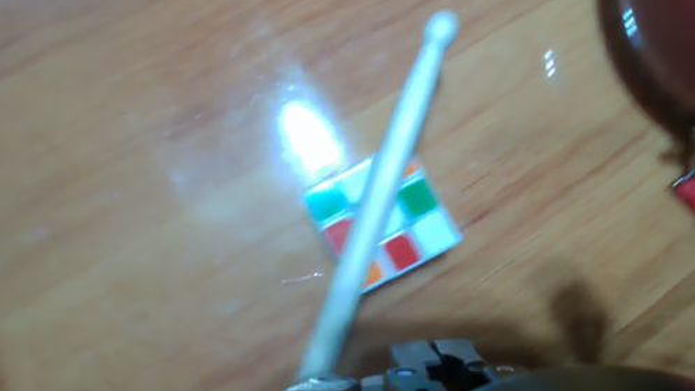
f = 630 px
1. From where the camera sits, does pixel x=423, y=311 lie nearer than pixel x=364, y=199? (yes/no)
no
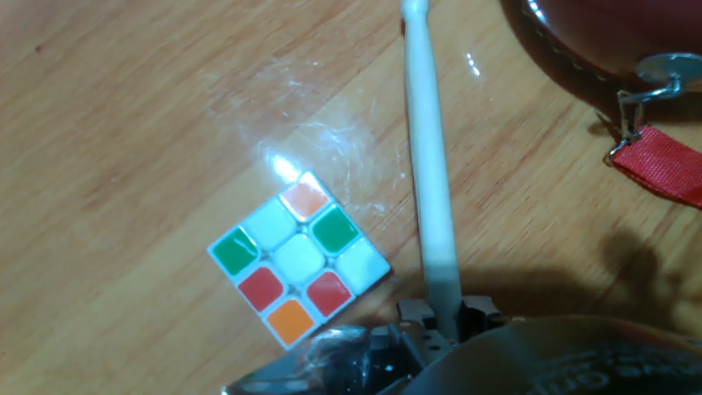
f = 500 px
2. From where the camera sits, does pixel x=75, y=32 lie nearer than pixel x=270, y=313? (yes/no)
no
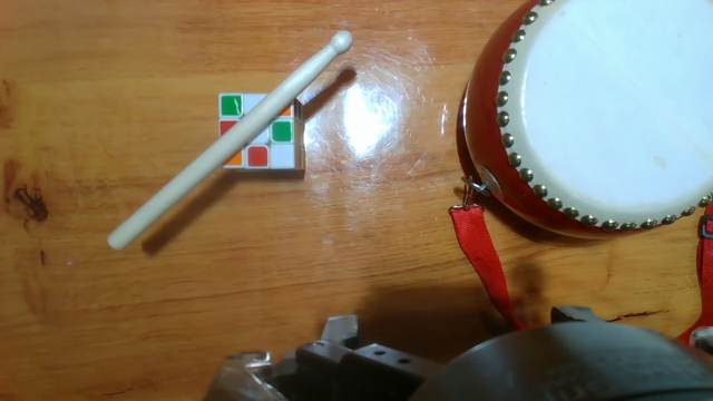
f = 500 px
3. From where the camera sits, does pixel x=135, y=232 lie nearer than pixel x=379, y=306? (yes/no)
yes
